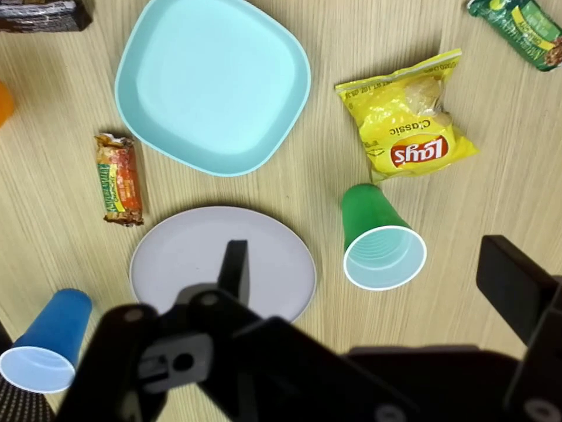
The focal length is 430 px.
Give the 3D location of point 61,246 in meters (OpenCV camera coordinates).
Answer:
(-0.299, 0.048, 0.588)

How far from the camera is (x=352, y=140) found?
519mm

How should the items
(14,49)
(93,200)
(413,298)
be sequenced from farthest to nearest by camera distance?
(413,298), (93,200), (14,49)

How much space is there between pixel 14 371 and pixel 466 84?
0.65m

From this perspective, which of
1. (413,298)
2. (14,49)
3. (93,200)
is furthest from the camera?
(413,298)

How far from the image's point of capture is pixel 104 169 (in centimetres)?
49.9

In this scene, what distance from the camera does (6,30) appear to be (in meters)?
0.42

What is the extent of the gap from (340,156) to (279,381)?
0.46m

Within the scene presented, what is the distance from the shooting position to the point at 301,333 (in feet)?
0.30

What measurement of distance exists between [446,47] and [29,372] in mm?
632

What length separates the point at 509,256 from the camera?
0.14 m

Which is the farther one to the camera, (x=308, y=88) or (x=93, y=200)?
(x=93, y=200)

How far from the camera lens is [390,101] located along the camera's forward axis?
0.45m

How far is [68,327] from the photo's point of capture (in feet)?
1.88

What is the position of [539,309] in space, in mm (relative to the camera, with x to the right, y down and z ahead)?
(75, 29, 124)

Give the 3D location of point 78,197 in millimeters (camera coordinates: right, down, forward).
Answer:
(-257, -17, 547)

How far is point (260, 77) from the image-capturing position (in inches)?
18.59

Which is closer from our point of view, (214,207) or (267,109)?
(267,109)

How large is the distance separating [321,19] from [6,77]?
1.121 ft

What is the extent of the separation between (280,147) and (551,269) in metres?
0.46

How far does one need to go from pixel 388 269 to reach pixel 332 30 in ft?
0.92

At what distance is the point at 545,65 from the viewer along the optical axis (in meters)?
0.46

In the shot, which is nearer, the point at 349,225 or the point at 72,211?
the point at 349,225
